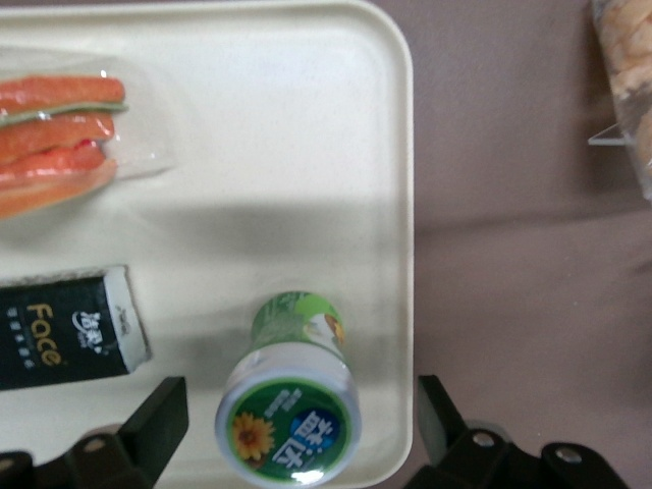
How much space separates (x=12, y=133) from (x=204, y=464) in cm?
20.4

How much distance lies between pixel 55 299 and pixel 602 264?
289 millimetres

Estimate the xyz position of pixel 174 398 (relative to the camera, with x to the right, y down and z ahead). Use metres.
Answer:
(-0.051, 0.051, 0.129)

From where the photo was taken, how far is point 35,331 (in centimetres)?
18.6

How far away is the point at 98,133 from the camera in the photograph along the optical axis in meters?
0.184

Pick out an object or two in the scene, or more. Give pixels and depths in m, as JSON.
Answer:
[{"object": "green gum", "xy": [292, 403], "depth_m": 0.140}, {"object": "tray", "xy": [306, 122], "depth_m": 0.198}]

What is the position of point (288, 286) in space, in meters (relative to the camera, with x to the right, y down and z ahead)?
(-0.023, 0.023, 0.217)

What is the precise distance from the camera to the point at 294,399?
0.140 metres

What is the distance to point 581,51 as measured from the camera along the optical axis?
19.5cm

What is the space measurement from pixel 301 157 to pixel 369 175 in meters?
0.037

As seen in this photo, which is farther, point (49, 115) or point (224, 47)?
point (224, 47)

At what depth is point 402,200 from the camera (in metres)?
0.207

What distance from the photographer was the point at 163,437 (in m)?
0.119

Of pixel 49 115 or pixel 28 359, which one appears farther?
pixel 28 359

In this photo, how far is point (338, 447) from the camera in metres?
0.145

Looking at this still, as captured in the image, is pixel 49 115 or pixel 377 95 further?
pixel 377 95

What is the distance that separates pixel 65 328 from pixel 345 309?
140 mm

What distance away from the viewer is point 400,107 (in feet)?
0.643
